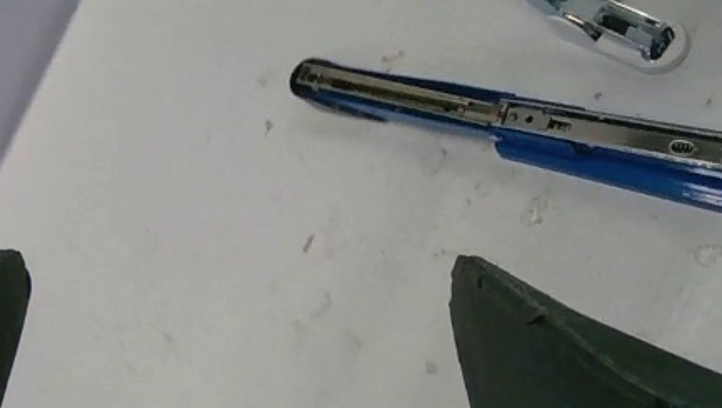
Between point column 716, row 320 and point column 142, row 215, the one lying at greater depth is point column 142, row 215.
From the lens, point column 546, row 230 is about 38.7 centimeters away.
The estimated distance from point column 404, row 292 to point column 142, row 215 is 22.7 centimeters.
In camera coordinates, point column 404, row 292 has a depth of 41.5 centimeters.
The estimated depth of point column 669, row 60 from the camera is 37.3 centimeters.
Point column 534, row 54 has a depth from the camera of 41.6 centimeters.
